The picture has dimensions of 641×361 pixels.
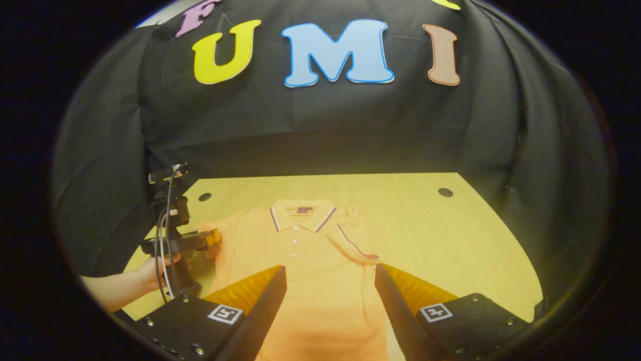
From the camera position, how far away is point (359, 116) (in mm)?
566

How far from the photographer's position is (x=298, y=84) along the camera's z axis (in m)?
0.534

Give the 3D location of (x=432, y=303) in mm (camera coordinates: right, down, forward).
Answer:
(64, 80, 70)

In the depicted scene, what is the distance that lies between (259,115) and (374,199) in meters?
0.498

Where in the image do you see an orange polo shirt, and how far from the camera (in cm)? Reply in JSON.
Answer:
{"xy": [312, 276], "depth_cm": 32.1}

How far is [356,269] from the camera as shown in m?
0.326

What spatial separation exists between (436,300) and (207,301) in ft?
0.438

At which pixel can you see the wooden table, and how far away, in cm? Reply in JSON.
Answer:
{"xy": [440, 236], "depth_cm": 36.6}

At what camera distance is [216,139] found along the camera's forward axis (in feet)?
2.122

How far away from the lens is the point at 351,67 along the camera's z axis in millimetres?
485

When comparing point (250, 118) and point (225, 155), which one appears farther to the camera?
point (225, 155)

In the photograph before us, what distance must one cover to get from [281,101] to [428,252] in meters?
0.652

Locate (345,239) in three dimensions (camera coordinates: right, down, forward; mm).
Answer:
(52, 139, 371)

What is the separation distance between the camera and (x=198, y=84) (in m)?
0.531

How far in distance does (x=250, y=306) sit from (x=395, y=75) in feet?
2.219

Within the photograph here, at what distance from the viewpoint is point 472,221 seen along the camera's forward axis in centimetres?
38.2

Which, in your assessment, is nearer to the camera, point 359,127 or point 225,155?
point 359,127

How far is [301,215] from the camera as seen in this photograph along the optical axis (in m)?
0.474

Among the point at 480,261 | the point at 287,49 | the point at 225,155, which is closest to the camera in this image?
the point at 480,261
